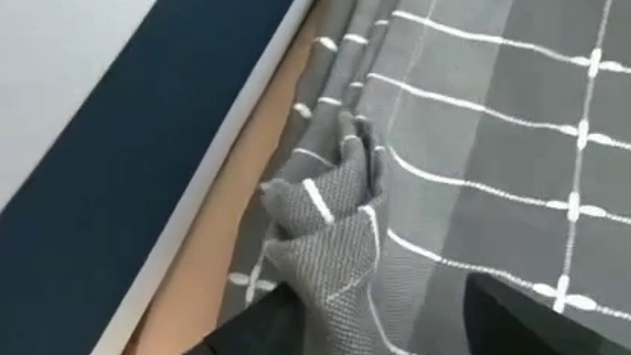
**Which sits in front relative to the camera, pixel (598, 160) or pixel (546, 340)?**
pixel (546, 340)

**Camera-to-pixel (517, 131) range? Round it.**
around 15cm

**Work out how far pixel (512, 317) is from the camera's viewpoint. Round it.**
around 8cm

